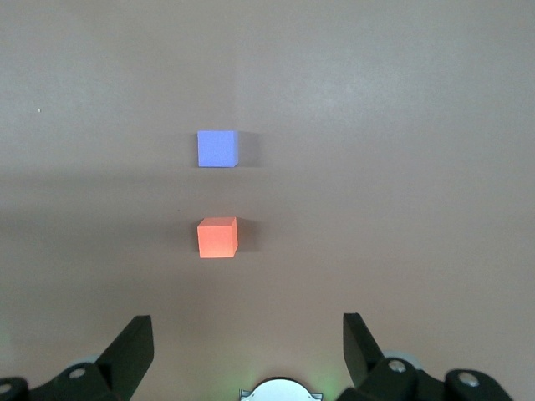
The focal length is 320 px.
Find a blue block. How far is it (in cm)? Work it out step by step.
Pixel: (218, 145)
Opposite edges: (198, 149), (237, 149)
Span in pixels = 237 - 198 = 39 px
True span ~ 6.6 cm
Distance from the camera = focal length * true span / span in pixels = 320 * 6.6 / 39 = 54.2 cm
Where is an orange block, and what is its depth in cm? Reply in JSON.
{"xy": [216, 231], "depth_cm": 57.8}
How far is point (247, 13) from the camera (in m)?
0.545
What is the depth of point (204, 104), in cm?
58.4
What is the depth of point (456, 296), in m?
0.647
